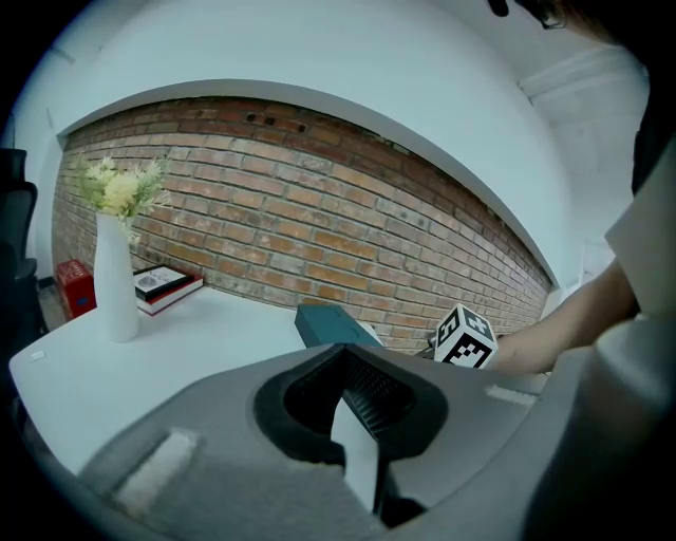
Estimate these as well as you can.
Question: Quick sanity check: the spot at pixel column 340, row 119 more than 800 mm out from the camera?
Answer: no

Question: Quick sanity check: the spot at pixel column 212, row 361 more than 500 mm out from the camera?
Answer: no

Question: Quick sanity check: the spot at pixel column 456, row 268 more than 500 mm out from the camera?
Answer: yes

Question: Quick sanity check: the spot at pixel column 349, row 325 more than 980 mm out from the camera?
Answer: no

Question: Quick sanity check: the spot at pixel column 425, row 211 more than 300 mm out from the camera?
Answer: yes

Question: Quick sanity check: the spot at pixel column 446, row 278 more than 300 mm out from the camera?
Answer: yes

